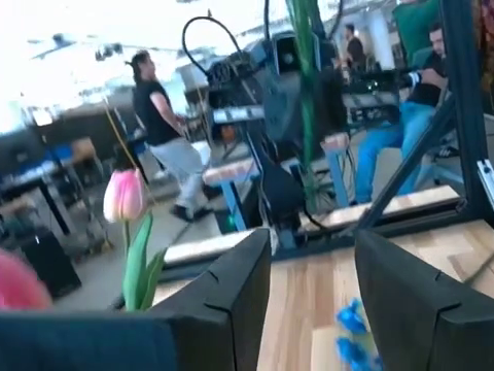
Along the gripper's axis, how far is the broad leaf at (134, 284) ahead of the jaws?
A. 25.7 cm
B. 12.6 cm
B

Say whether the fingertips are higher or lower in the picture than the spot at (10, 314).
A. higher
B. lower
A

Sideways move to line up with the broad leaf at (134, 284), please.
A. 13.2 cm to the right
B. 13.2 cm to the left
B

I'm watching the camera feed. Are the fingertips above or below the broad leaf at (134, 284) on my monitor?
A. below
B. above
B

